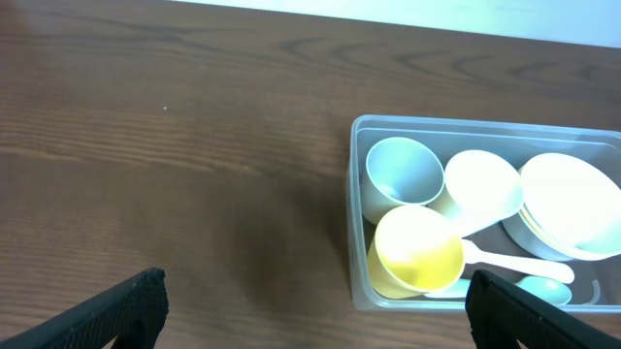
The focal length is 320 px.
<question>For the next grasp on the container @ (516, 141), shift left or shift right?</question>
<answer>right</answer>
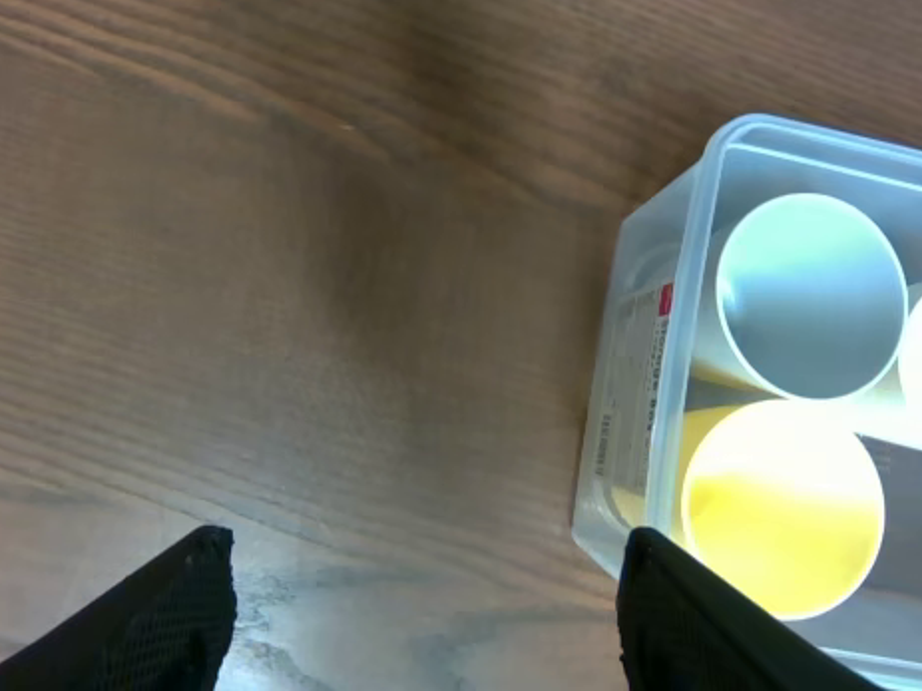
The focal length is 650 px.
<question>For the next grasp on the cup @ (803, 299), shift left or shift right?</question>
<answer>right</answer>
